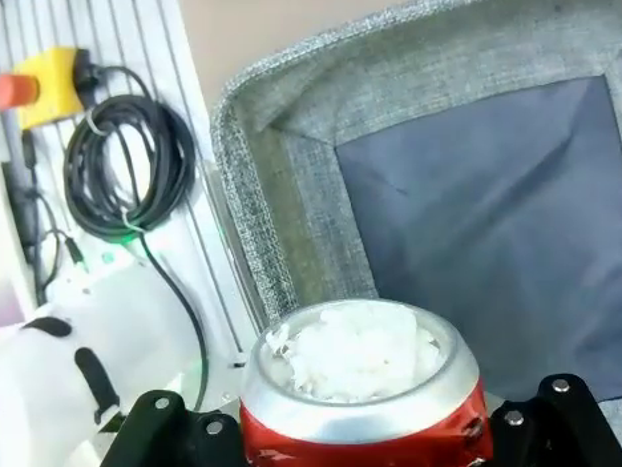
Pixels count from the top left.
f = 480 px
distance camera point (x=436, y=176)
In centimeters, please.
25.9 cm or so.
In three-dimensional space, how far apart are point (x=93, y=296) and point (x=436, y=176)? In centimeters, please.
Somewhere around 33.5 cm.
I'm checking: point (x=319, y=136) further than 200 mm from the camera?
yes
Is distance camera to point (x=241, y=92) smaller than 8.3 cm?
no
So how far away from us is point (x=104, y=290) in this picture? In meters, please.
Its depth is about 0.438 m.
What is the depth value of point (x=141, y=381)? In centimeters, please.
Roughly 43.0 cm from the viewpoint.
